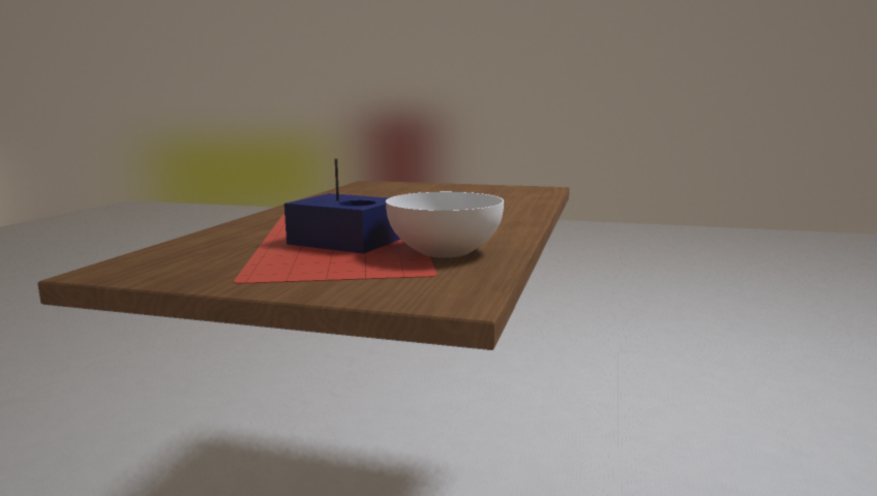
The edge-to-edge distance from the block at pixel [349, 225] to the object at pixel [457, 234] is 1.5 cm.
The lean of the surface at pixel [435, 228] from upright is 16 degrees.
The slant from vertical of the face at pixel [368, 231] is 0 degrees.
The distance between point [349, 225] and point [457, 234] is 15.9 cm.
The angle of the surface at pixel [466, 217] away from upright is 5 degrees.
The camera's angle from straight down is 77 degrees.
